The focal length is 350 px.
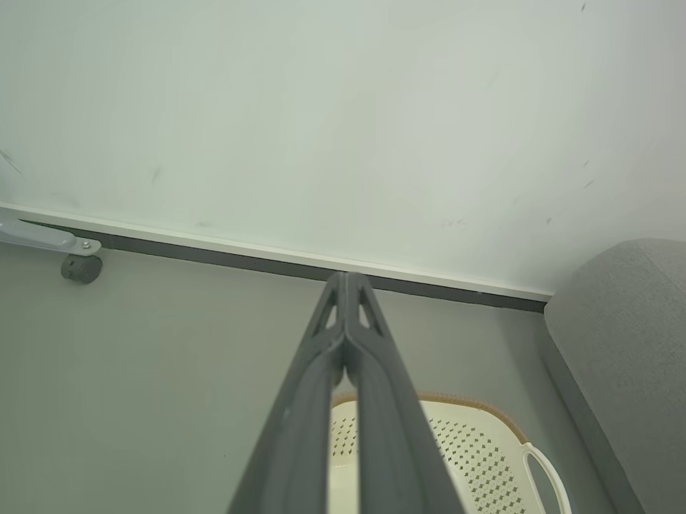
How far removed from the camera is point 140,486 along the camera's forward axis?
1.527 ft

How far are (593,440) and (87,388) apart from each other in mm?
842

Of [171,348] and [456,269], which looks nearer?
[171,348]

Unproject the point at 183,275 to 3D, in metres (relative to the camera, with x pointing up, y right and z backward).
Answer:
(-0.043, -0.359, -0.785)

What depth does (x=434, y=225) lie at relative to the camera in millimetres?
734

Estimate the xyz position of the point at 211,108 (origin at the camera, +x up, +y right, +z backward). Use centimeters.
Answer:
(25.5, -22.3, -60.0)

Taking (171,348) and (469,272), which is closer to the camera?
(171,348)

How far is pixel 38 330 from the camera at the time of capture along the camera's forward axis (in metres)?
0.619

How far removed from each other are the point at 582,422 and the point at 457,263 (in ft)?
1.260

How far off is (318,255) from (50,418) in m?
0.557

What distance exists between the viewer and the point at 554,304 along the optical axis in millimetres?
669

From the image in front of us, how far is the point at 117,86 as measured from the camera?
0.583 meters

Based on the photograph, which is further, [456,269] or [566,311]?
[456,269]

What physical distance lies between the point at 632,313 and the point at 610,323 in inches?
1.45

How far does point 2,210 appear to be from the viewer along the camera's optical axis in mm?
711

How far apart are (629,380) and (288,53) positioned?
0.715 m

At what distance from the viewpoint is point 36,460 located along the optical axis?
1.529ft

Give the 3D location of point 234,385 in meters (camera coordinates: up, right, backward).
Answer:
(-0.231, -0.191, -0.611)

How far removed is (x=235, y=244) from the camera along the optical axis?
2.575 feet

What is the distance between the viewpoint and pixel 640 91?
54.5 cm

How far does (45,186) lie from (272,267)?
0.504m
